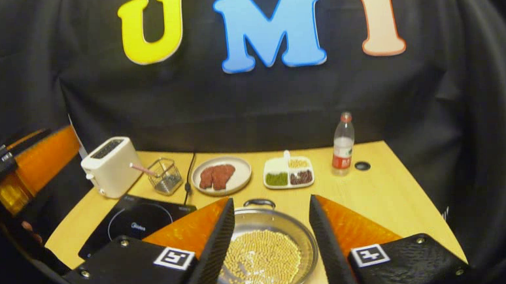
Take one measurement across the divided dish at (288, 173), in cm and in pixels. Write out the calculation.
Physical size ≈ 15.8 cm
Opposite edges: (264, 171), (312, 169)
Size in pixels = sqrt((312 - 264)^2 + (171 - 169)^2) = 48 px
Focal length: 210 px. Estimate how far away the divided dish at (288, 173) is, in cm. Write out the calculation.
Depth = focal length * physical size / size in pixels = 210 * 15.8 / 48 = 69.1 cm
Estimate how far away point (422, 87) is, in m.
0.616
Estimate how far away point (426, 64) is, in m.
0.584
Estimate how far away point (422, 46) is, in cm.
56.7
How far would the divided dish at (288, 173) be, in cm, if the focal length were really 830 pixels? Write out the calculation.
Depth = focal length * physical size / size in pixels = 830 * 15.8 / 48 = 273.2 cm
